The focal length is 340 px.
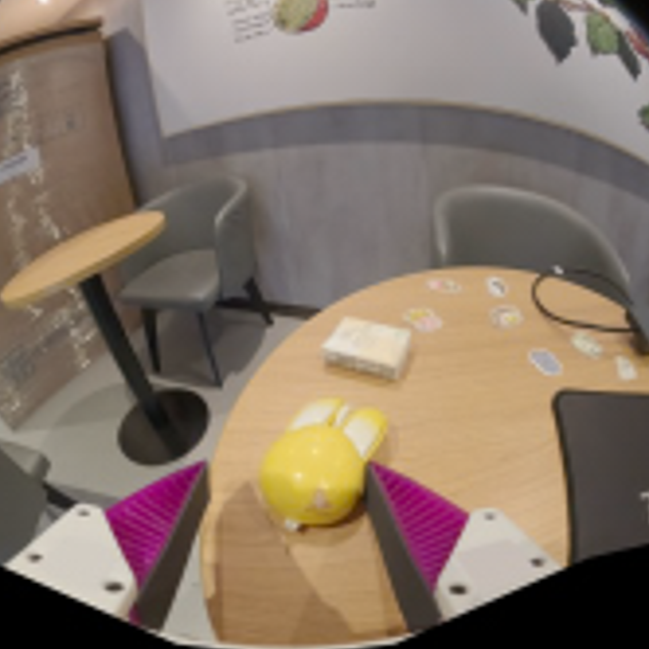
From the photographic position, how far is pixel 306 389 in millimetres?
268

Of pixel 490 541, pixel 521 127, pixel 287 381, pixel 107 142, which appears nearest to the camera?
pixel 490 541

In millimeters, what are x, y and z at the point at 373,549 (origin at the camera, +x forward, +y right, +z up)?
(157, 30, -121)

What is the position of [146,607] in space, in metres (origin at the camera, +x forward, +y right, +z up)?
(0.057, -0.045, -0.076)

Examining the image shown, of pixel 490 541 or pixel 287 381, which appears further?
pixel 287 381

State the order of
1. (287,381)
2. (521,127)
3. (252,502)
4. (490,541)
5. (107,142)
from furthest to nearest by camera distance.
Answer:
(107,142) → (521,127) → (287,381) → (252,502) → (490,541)

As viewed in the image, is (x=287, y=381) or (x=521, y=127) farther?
(x=521, y=127)

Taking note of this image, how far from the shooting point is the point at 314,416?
199mm

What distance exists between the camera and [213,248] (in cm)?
161.9

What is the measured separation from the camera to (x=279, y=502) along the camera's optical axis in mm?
159

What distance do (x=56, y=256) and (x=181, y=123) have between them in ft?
3.089

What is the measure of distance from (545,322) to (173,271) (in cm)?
146.4

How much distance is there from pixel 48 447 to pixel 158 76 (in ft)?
6.170

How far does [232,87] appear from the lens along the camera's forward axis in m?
1.151

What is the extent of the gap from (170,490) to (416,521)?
0.100 metres

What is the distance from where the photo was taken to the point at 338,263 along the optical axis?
1544 mm

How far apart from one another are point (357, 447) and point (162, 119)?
178.7 centimetres

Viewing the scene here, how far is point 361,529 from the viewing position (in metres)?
0.168

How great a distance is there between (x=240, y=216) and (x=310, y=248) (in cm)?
38.5

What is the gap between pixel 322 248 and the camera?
1.527 m

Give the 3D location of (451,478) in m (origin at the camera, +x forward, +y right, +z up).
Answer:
(0.189, 0.083, -0.095)

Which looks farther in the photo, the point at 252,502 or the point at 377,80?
the point at 377,80

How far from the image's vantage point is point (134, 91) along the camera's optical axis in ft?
4.178
